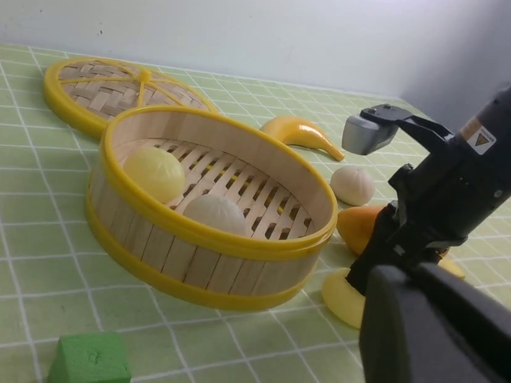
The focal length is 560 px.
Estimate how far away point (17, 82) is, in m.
0.656
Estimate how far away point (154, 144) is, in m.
0.571
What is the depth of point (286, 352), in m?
0.421
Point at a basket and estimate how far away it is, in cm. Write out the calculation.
Location: (229, 272)
Opposite edges: (97, 163), (317, 256)
Apparent span = √((317 - 97)² + (256 - 163)²) = 239 px
Real span ≈ 19.4 cm
Distance from the camera = focal length · real span / apparent span = 560 · 19.4 / 239 = 45.5 cm
